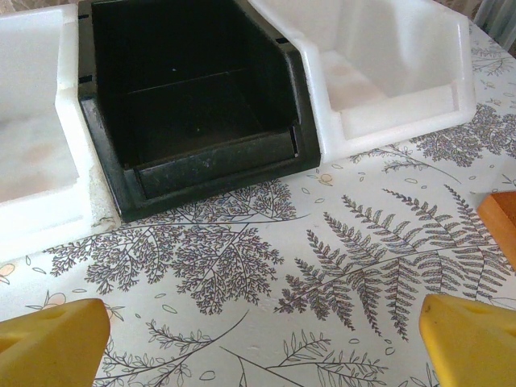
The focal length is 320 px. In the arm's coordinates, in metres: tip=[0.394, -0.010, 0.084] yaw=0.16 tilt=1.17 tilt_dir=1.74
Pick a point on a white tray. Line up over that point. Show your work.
White tray: at (387, 72)
Going straight down, the gripper lands at: (267, 371)
Offset right in the picture ≈ 0.115 m
Offset up in the picture ≈ 0.232 m
Picture right, in the arm's axes = (cos(yaw), sin(yaw)) = (cos(0.16), sin(0.16)) = (0.987, 0.159)
Picture up, in the arm's axes = (-sin(yaw), cos(yaw)) = (-0.159, 0.987)
Move = offset right * picture right + offset up * picture up = 0.115 * (0.987, 0.159) + 0.232 * (-0.159, 0.987) = (0.077, 0.247) m
New position = tip + move = (0.394, -0.010) + (0.077, 0.247) = (0.471, 0.237) m
Distance to move = sqrt(0.077^2 + 0.247^2) = 0.259 m
Lined up already (within 0.02 m)? 0.259 >= 0.02, so no
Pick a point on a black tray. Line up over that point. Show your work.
Black tray: at (185, 97)
Going straight down, the gripper lands at: (267, 371)
Offset right in the picture ≈ -0.068 m
Offset up in the picture ≈ 0.224 m
Picture right, in the arm's axes = (cos(yaw), sin(yaw)) = (cos(0.16), sin(0.16)) = (0.987, 0.159)
Picture up, in the arm's axes = (-sin(yaw), cos(yaw)) = (-0.159, 0.987)
Move = offset right * picture right + offset up * picture up = -0.068 * (0.987, 0.159) + 0.224 * (-0.159, 0.987) = (-0.103, 0.210) m
New position = tip + move = (0.394, -0.010) + (-0.103, 0.210) = (0.291, 0.200) m
Distance to move = sqrt((-0.103)^2 + 0.210^2) = 0.234 m
Lined up already (within 0.02 m)? 0.234 >= 0.02, so no
